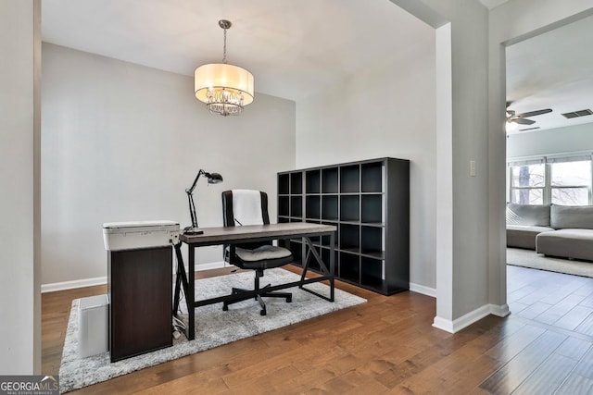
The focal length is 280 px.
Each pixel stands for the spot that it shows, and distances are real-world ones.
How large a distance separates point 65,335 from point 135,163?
204cm

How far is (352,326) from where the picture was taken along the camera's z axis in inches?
87.8

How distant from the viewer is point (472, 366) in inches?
65.9

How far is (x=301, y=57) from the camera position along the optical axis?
333cm

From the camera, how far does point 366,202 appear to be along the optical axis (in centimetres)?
355

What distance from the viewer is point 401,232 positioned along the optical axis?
310 centimetres

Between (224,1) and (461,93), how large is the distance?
2.06 metres

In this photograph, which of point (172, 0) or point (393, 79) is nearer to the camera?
point (172, 0)

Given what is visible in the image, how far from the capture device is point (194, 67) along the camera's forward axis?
11.9 ft

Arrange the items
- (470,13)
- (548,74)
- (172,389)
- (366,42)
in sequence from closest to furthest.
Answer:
(172,389), (470,13), (366,42), (548,74)

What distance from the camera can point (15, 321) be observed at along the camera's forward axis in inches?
31.9

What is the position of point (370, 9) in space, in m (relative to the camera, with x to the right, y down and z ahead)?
(0.64, -1.64, 2.47)

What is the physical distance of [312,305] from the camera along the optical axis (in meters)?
2.62

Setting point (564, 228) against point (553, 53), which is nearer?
point (553, 53)

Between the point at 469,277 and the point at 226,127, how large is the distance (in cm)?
348

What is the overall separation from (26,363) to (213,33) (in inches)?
114

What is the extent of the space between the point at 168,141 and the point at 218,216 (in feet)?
3.92

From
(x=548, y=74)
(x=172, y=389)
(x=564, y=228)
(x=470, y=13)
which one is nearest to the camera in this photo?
(x=172, y=389)

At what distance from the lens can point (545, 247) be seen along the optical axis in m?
4.73

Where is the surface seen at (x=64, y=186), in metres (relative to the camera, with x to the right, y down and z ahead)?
(-2.53, -0.12, 3.10)

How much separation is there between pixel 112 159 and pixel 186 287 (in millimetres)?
2171

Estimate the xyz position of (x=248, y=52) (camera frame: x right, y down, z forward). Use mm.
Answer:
(-535, -1632, 3191)

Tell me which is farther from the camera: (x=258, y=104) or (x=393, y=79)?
(x=258, y=104)
